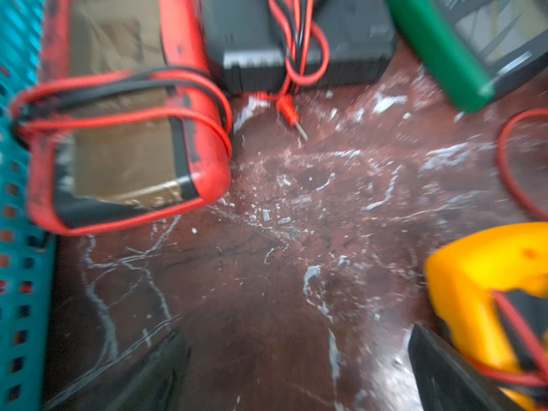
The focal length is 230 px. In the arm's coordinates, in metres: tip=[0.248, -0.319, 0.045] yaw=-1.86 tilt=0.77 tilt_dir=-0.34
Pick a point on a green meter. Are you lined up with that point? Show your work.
Green meter: at (485, 45)
Going straight down, the gripper lands at: (296, 323)
Error right in the picture ≈ 0.117 m
Error up in the picture ≈ 0.153 m
Picture right, in the arm's axes = (cos(yaw), sin(yaw)) = (cos(-1.86), sin(-1.86)) = (-0.285, -0.958)
Picture up, in the arm's axes = (-sin(yaw), cos(yaw)) = (0.958, -0.285)
Move = error right × picture right + error up × picture up = 0.117 × (-0.285, -0.958) + 0.153 × (0.958, -0.285) = (0.113, -0.156) m
New position = tip + move = (0.248, -0.319) + (0.113, -0.156) = (0.361, -0.475) m
Distance to move = √(0.113² + (-0.156)²) = 0.193 m
Lined up (within 0.02 m)? 0.193 ≥ 0.02, so no
